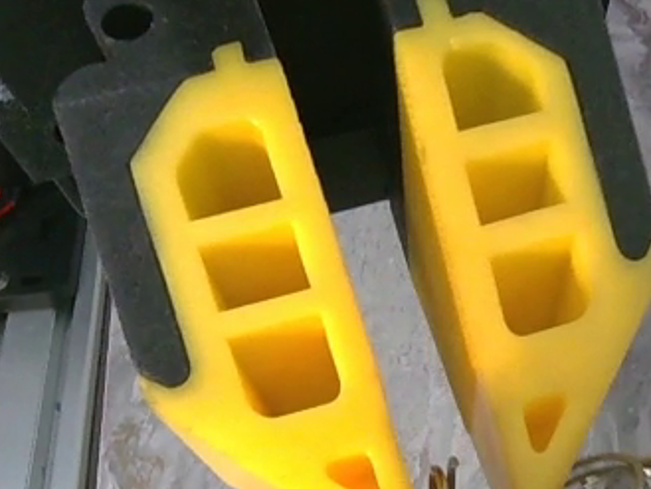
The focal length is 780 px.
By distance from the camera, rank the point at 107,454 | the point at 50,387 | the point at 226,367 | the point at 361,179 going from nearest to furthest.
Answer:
the point at 226,367, the point at 361,179, the point at 107,454, the point at 50,387

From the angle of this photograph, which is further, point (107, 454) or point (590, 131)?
point (107, 454)

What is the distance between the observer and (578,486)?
0.954ft

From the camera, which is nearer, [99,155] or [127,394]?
[99,155]

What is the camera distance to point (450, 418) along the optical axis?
0.321 meters

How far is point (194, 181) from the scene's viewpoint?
0.096m

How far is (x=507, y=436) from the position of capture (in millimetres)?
85

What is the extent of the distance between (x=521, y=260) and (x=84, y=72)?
5.7 centimetres

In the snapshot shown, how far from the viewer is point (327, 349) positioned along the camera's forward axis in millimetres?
92

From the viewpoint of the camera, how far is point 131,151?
0.308 feet

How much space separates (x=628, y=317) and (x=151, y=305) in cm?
5.5

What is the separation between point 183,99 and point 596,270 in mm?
52

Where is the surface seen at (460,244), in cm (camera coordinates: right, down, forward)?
(1.6, 0.0, 9.0)

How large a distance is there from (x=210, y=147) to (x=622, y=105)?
0.164ft

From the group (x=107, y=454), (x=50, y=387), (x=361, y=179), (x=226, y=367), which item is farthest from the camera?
(x=50, y=387)

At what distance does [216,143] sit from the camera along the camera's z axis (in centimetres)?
9.6

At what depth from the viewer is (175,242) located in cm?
9.0

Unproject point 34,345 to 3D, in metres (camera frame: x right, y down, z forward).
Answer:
(-0.131, 0.047, 0.367)

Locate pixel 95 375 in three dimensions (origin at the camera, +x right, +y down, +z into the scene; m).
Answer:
(-0.102, 0.059, 0.358)

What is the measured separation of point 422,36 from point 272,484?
5.5cm

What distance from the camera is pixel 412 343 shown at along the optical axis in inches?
13.81

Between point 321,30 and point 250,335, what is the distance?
2.08 inches
